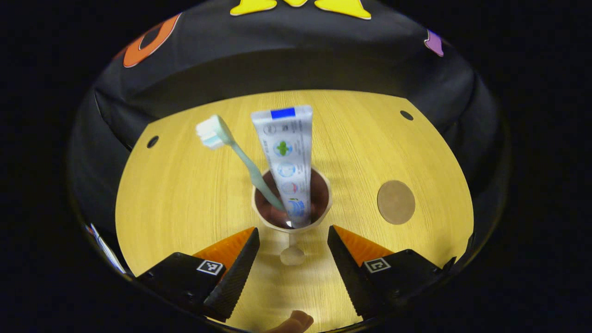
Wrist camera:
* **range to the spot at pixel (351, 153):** 0.267 m
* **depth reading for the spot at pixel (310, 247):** 0.182 m
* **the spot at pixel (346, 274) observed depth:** 0.079 m
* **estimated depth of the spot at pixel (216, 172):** 0.248 m
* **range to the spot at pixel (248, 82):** 0.317 m
